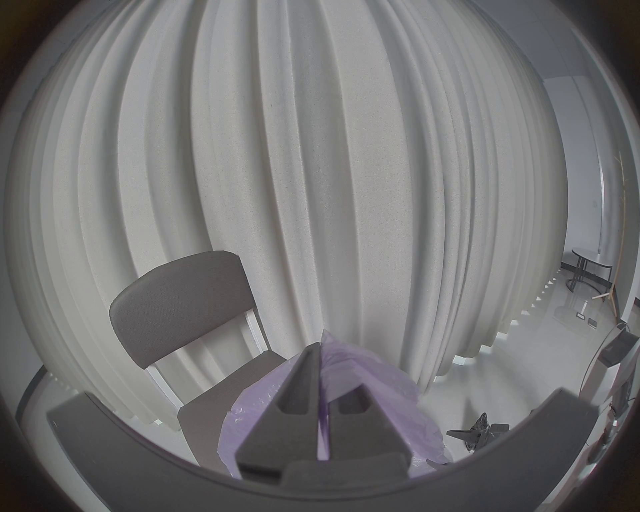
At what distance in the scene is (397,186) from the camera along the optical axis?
35.5cm

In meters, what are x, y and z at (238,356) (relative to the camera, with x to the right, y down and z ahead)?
(-0.292, 0.366, 0.545)

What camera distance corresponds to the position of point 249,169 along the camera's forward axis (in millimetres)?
363

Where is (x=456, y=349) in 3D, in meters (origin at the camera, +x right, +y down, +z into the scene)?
(0.638, 0.434, 0.608)

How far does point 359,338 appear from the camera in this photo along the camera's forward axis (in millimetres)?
525

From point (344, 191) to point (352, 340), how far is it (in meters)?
0.43

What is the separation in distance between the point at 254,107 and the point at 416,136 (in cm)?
40.1

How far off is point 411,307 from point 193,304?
2.096 feet

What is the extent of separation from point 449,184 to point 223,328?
773mm

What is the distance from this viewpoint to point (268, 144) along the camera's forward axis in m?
0.35

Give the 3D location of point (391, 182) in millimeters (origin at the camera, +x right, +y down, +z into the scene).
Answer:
(165, -169, 359)

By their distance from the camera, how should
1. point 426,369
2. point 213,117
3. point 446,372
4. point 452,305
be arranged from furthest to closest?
point 446,372 > point 426,369 > point 452,305 > point 213,117

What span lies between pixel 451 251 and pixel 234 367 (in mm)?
792

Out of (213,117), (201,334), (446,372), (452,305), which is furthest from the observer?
(446,372)

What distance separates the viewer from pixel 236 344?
542mm

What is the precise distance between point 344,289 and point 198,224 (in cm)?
44.5

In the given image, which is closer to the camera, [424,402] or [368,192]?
[368,192]

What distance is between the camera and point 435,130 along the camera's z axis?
0.31 metres

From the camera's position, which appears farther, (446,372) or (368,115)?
(446,372)

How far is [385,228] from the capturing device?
39.8 centimetres

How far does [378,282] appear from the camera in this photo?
447 millimetres

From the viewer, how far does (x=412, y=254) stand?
38.6 cm

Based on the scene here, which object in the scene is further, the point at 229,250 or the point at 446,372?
the point at 446,372
